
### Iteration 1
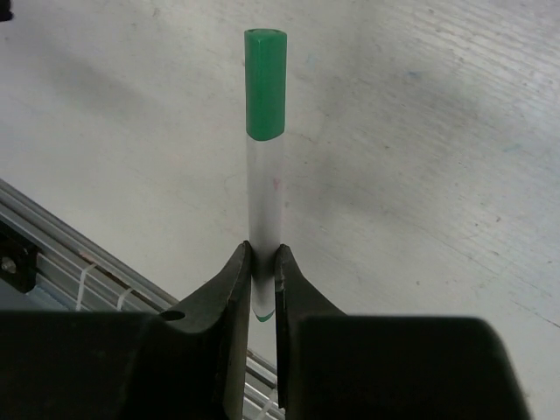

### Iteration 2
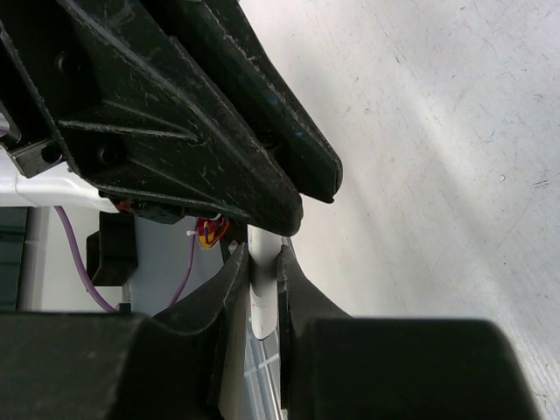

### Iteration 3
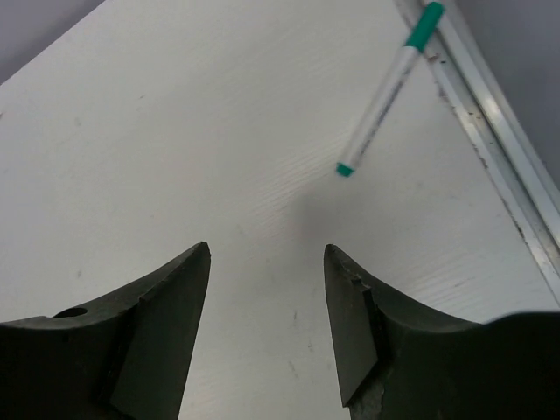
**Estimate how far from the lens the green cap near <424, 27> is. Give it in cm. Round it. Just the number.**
22

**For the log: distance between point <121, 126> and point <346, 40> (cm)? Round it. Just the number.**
19

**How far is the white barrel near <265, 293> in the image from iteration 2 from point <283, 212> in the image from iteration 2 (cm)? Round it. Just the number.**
6

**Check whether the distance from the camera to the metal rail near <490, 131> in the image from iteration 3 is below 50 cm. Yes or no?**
yes

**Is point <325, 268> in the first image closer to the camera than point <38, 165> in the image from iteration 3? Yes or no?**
yes

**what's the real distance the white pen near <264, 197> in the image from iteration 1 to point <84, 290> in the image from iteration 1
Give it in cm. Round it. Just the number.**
31

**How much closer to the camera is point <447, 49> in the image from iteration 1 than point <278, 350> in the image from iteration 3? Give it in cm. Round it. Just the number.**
11

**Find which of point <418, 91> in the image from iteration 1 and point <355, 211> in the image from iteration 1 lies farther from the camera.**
point <355, 211> in the image from iteration 1

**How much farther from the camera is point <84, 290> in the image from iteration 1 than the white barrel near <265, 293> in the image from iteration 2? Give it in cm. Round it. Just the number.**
20

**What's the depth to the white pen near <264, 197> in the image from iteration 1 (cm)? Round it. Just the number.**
12

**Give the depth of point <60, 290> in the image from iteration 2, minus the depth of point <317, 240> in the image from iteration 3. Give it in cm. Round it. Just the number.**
178

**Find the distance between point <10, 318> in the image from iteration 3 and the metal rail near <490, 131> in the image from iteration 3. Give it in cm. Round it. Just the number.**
44

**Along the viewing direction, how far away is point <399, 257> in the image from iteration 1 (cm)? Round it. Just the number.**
21

